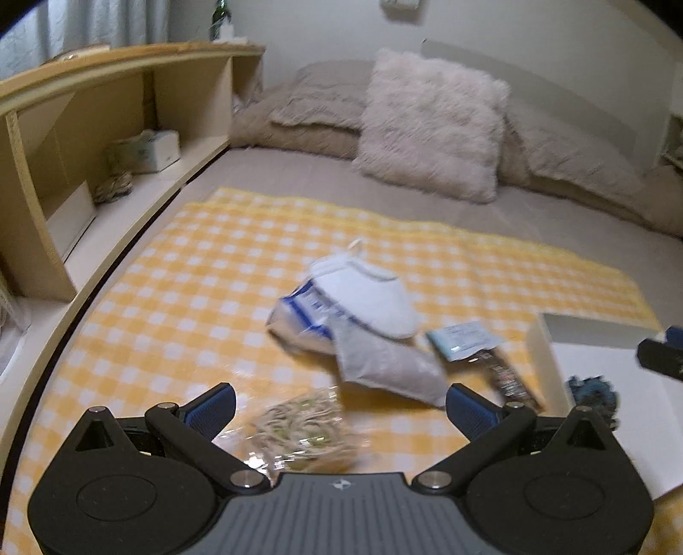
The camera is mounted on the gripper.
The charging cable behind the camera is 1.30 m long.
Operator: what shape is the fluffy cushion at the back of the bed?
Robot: roughly square
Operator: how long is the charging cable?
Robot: 1.30 m
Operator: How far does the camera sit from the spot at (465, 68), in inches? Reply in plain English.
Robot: Judging by eye, the spot at (465, 68) is 23.1 inches from the camera.
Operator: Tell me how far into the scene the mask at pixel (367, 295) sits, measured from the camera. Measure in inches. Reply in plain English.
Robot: The mask at pixel (367, 295) is at a depth of 13.2 inches.
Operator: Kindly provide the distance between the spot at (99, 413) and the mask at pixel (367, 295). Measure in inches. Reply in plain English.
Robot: Measured point to point, the spot at (99, 413) and the mask at pixel (367, 295) are 11.2 inches apart.
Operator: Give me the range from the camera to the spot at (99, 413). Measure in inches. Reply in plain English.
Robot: Judging by eye, the spot at (99, 413) is 3.0 inches from the camera.
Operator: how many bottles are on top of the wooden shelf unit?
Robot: There's one bottle up there.
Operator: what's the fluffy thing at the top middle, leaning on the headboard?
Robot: a shaggy pillow
